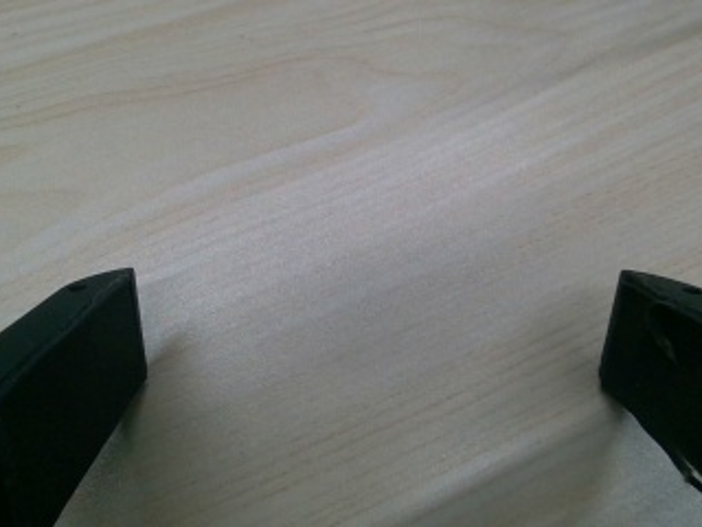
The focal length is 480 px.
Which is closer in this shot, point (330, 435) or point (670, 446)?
point (670, 446)

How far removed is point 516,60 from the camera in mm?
143

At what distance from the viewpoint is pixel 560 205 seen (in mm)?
122

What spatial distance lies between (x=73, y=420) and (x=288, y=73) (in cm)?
10.9

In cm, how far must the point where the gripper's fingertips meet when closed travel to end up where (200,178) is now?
5.3

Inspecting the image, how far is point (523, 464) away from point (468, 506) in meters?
0.014

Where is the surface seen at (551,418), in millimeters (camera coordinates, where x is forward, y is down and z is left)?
(102, 33, -42)

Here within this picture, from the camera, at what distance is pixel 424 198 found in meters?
0.121

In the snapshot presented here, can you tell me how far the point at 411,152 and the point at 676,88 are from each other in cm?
8.1

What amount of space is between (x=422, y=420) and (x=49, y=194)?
107mm

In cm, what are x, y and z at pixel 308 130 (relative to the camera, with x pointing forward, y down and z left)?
(13.0, -3.6, 1.2)

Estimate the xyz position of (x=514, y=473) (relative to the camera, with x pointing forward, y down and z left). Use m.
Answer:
(0.097, 0.042, -0.033)

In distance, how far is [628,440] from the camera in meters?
0.101

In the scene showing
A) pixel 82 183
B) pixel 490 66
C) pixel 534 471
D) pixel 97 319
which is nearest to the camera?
pixel 97 319

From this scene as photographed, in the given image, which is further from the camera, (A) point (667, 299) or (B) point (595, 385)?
(B) point (595, 385)

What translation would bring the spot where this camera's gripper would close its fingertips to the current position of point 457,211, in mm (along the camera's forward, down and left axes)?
(6, -20, -22)

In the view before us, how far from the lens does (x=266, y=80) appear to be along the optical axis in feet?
0.450

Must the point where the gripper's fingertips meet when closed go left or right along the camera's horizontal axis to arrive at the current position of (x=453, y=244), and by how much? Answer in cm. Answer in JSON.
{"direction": "right", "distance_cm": 2.0}

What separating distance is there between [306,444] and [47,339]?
55 millimetres

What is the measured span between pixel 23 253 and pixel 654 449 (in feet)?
0.487

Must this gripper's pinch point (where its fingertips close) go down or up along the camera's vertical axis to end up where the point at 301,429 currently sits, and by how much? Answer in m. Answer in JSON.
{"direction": "down", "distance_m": 0.027}

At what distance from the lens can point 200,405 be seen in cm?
9.9

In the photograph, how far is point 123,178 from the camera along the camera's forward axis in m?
0.121

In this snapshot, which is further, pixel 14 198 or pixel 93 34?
pixel 93 34

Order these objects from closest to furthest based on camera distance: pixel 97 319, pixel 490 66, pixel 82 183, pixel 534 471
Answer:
pixel 97 319 < pixel 534 471 < pixel 82 183 < pixel 490 66

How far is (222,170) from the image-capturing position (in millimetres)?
123

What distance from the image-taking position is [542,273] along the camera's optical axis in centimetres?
11.4
